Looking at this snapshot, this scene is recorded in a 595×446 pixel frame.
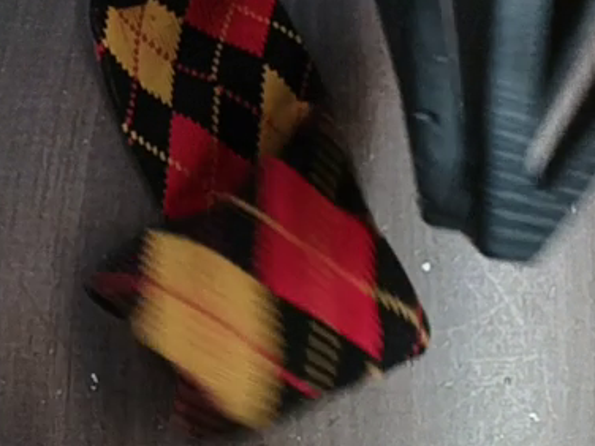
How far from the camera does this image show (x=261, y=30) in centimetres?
19.3

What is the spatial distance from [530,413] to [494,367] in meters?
0.025

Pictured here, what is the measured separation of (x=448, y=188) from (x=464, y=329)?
92mm

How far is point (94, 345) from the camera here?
0.175 metres

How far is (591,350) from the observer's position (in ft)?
0.610

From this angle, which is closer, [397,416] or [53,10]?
[397,416]

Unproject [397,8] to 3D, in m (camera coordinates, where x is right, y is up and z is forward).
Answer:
(0.021, 0.045, 0.105)

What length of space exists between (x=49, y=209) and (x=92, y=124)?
0.035 metres

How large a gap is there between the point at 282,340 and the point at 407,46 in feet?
0.263

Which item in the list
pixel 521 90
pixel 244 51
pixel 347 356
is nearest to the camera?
pixel 521 90

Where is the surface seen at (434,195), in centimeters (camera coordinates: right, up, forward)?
(2.9, 0.6, 11.0)

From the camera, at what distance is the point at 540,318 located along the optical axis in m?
0.187

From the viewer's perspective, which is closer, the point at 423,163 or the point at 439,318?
the point at 423,163

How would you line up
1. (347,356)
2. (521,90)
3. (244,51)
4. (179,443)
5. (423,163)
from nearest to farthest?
(521,90) → (423,163) → (347,356) → (179,443) → (244,51)

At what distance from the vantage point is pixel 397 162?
195 mm

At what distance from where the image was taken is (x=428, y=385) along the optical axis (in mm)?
180

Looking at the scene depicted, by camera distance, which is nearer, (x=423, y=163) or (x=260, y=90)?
(x=423, y=163)

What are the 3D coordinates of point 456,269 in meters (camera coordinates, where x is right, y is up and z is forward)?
(0.058, -0.017, 0.189)

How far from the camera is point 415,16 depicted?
0.104 meters

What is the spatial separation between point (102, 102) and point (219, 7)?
0.188 ft

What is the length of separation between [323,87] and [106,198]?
0.090 m

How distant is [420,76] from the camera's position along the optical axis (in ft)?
0.344

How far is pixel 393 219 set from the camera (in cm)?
19.1
